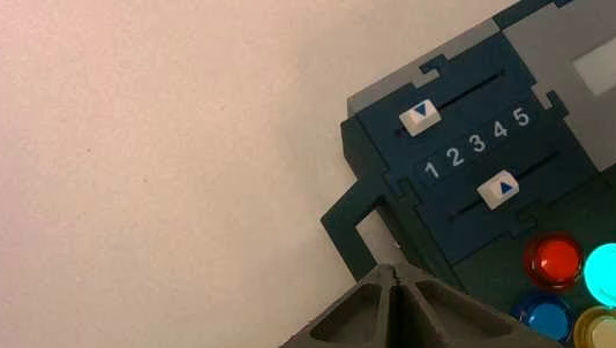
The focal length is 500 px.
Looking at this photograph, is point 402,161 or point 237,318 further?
point 237,318

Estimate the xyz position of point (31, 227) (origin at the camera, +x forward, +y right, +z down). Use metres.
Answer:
(0.336, -0.175, 0.035)

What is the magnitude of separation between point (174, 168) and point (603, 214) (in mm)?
262

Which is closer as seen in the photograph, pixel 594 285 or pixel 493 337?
pixel 493 337

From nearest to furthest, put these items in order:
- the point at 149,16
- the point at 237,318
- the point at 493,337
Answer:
the point at 493,337 → the point at 237,318 → the point at 149,16

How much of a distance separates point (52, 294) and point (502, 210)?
27.9cm

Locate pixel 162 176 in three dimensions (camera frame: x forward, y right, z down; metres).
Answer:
(0.336, -0.093, 0.002)

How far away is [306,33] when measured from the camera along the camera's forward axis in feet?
1.141

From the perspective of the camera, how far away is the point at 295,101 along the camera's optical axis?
33.9 centimetres

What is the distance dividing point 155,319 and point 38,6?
23.1cm

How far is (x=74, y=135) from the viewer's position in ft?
1.138

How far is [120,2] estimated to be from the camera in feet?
1.193

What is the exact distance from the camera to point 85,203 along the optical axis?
0.337 metres

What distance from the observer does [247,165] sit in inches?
13.11

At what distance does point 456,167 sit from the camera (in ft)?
0.893

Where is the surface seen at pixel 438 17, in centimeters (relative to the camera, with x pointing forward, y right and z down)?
(34.3, 9.1, -10.8)

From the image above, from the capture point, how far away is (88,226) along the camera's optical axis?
0.334 meters

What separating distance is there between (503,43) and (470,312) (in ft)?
0.757

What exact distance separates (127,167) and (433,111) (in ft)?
0.655

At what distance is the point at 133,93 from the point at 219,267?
0.131 metres

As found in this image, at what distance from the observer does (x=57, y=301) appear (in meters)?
0.325

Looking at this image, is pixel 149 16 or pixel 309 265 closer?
pixel 309 265

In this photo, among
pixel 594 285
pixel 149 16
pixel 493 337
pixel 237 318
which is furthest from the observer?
pixel 149 16
